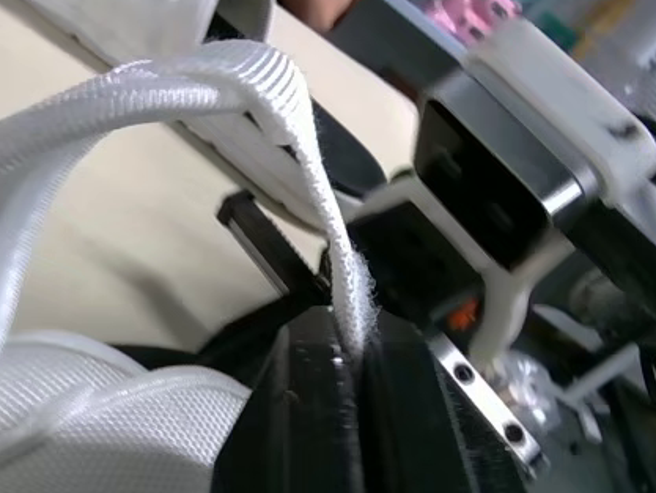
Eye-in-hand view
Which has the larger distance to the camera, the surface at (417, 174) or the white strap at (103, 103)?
The surface at (417, 174).

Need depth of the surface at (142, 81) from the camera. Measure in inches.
2.7 inches.

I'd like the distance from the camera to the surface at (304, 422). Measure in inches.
2.5 inches.

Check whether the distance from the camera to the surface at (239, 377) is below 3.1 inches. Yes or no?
No.

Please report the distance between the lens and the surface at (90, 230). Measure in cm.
20.9 centimeters.

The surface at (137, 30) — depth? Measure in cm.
28.6 centimeters.

